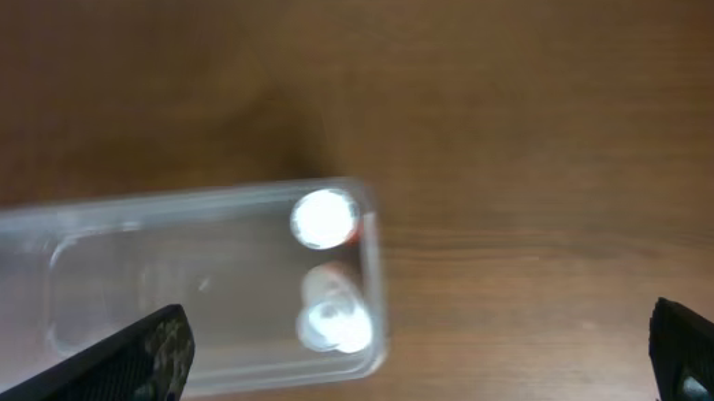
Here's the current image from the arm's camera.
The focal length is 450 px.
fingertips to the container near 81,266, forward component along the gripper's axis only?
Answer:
Approx. 0.251 metres.
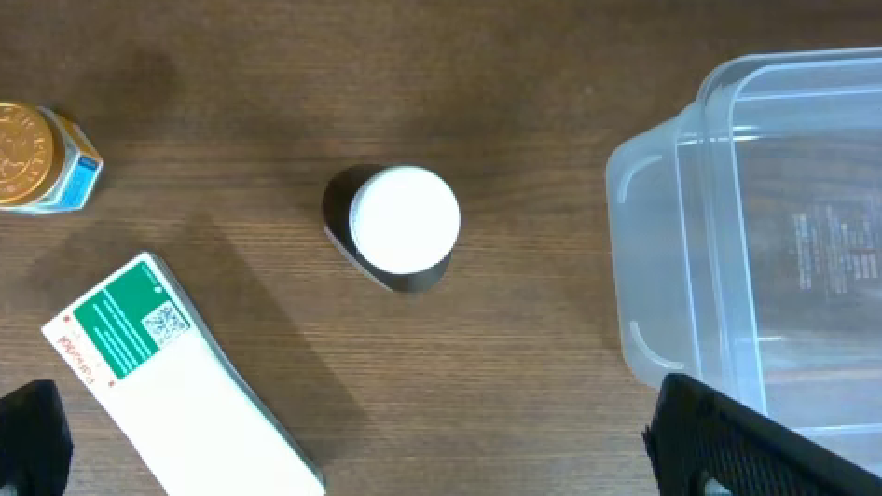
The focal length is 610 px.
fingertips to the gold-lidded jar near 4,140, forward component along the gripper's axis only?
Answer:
Approx. 0.136 metres.
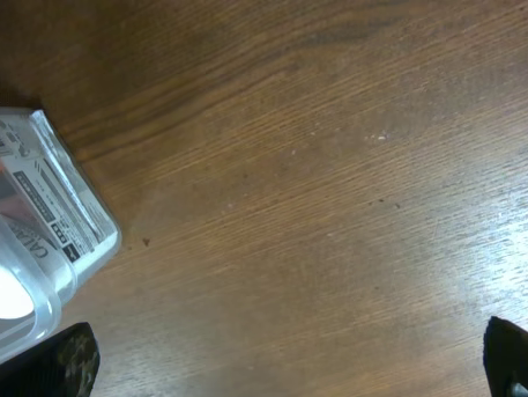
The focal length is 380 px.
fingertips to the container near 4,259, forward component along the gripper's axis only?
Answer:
Approx. 0.070 metres.
